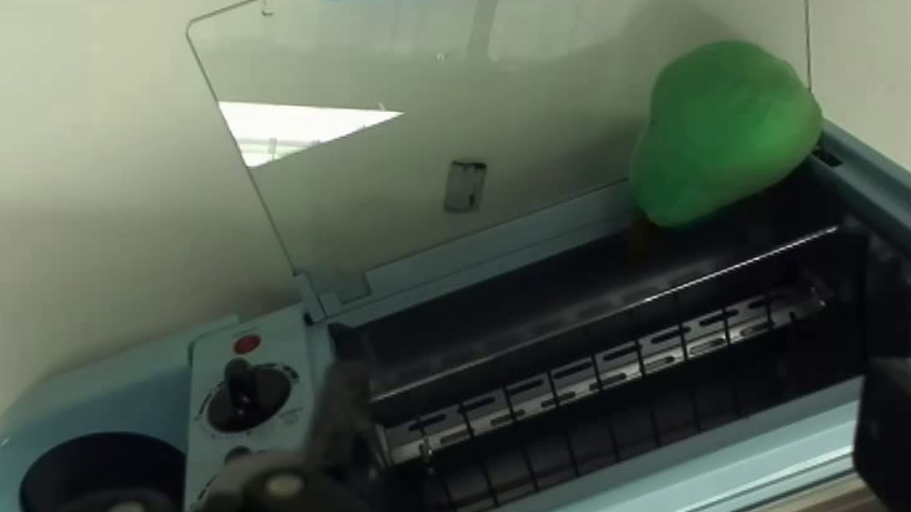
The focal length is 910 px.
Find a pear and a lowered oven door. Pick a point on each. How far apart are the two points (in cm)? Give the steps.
Pear: pixel (726, 137), depth ≈ 35.0 cm
Lowered oven door: pixel (528, 92), depth ≈ 43.6 cm
Difference across the image ≈ 7.5 cm
Depth difference = 43.6 − 35.0 = 8.6 cm
Straight-line distance = √(difference across the image² + depth difference²) = √(7.5² + 8.6²) = 11.4 cm
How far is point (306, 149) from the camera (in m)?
0.430
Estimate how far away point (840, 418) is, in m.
0.298
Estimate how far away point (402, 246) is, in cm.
46.9
